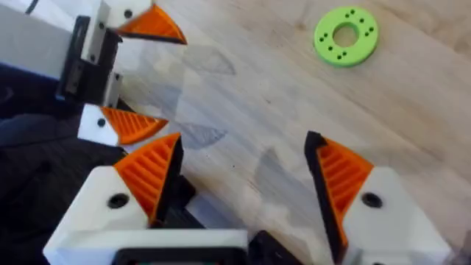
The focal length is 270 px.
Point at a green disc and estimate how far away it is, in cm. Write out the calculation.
Pixel: (354, 17)
Edges: (313, 36), (377, 36)
Apparent size = 377 - 313 = 64 px
Actual size ≈ 8.8 cm
Depth = focal length × actual size / apparent size = 270 × 8.8 / 64 = 37.1 cm
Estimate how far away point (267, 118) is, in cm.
44.1
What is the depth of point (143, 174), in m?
0.16
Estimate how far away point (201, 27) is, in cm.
47.6
